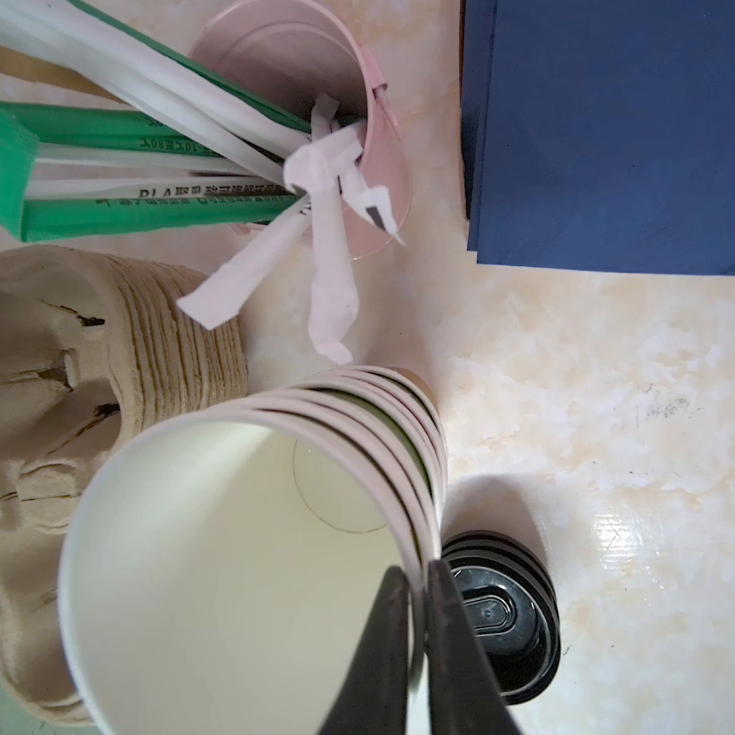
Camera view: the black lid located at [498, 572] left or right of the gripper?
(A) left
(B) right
(B)
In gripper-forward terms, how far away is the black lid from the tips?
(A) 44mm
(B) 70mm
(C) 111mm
(C)
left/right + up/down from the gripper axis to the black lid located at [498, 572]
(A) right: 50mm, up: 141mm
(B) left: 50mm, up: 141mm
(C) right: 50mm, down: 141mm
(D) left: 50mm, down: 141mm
(C)
